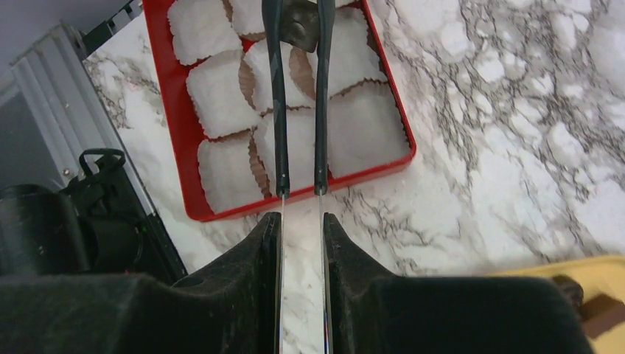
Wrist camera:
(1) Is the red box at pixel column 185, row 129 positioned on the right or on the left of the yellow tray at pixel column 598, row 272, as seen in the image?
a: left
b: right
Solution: a
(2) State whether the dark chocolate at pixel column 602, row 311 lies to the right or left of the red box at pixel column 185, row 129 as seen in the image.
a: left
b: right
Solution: b
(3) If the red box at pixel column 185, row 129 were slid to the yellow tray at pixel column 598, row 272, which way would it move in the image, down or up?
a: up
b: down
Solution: b
